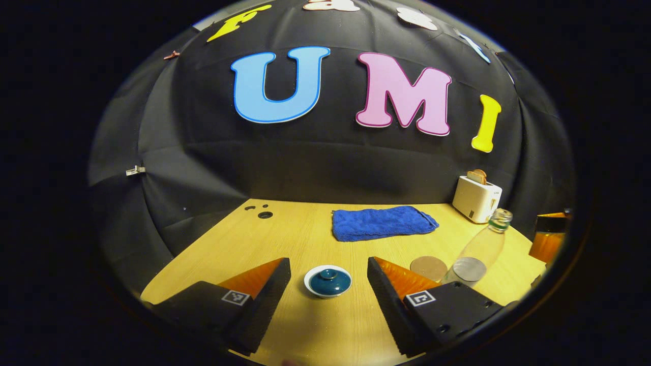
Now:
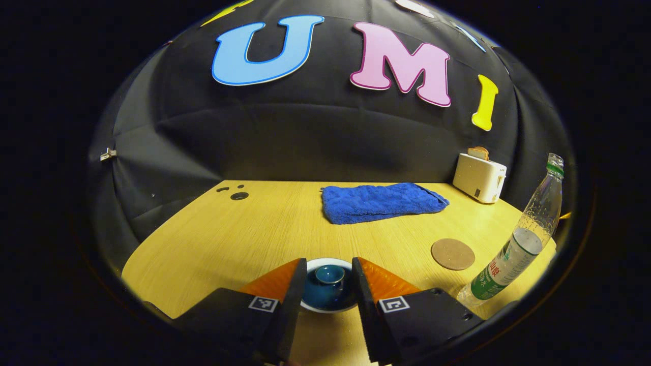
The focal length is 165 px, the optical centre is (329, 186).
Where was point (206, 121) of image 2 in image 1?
[233, 150]
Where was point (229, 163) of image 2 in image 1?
[254, 185]
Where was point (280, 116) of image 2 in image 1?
[299, 151]
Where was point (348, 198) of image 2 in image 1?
[352, 221]
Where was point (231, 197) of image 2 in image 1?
[258, 215]
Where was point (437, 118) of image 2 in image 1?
[436, 146]
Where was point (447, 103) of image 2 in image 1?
[446, 132]
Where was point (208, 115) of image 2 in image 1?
[235, 145]
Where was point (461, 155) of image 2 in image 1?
[460, 178]
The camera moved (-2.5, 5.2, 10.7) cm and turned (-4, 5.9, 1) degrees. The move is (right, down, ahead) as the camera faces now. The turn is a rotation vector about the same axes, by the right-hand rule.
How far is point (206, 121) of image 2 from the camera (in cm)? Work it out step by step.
Match in image 1: (233, 150)
Lens distortion: too large to triangulate
Depth by eye ≈ 38.0 cm
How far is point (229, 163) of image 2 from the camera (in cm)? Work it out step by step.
Match in image 1: (254, 185)
Lens distortion: too large to triangulate
Depth by eye ≈ 50.0 cm
